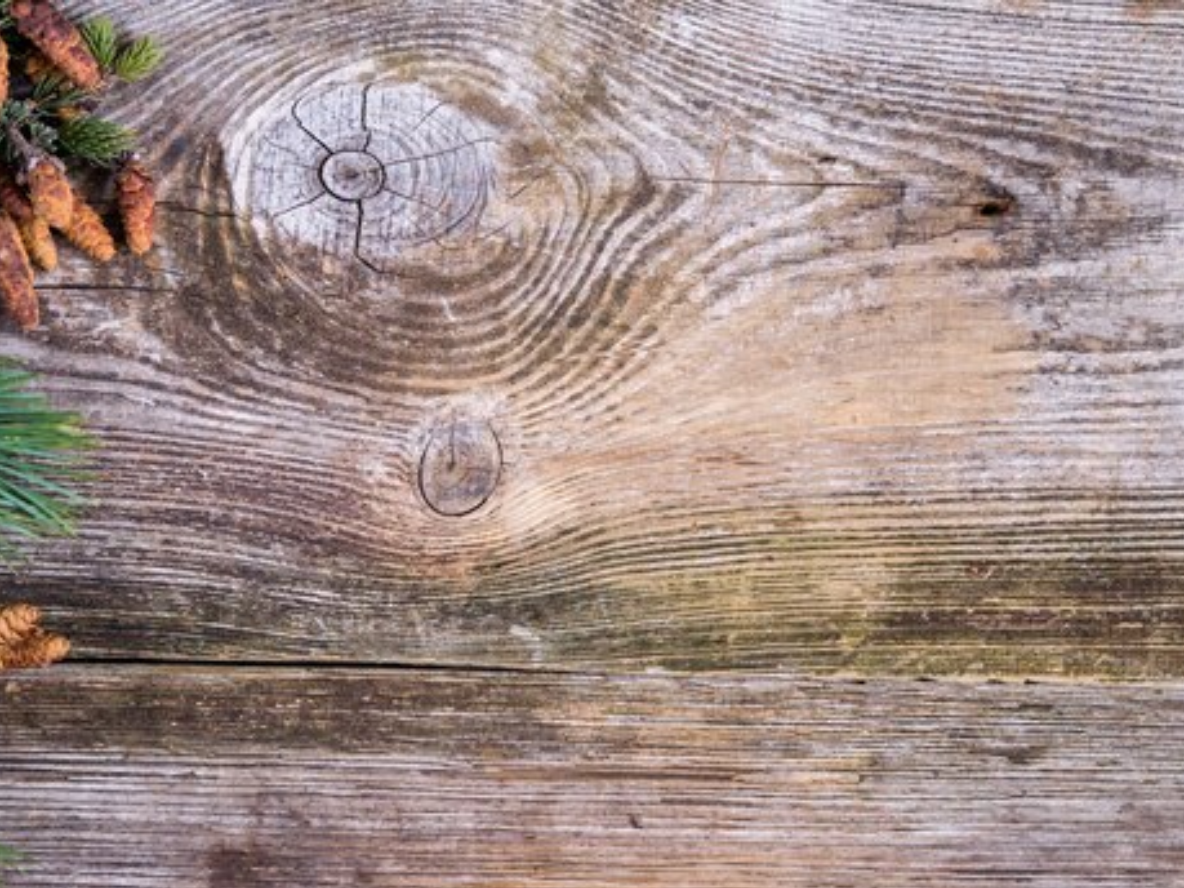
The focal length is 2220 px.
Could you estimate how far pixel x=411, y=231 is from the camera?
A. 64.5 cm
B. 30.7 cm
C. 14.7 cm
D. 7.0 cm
A
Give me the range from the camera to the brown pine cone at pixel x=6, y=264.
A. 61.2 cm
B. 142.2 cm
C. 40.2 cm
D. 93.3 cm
A
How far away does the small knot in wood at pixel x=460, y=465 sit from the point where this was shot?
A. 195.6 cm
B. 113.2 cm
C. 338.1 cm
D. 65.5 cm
D
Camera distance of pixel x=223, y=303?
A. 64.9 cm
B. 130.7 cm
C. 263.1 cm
A
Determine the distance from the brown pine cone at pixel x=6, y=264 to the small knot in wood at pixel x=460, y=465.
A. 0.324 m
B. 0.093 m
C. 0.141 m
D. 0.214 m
C
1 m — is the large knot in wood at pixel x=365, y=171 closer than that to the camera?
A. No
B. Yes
B
